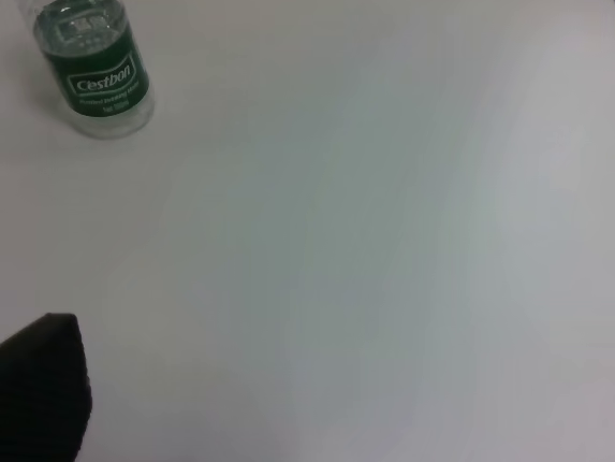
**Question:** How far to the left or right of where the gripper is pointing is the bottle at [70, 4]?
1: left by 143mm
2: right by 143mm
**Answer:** 1

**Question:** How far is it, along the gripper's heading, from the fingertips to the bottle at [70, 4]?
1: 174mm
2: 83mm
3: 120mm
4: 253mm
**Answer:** 4

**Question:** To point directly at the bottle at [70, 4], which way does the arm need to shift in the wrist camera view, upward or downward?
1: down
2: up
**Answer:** 2

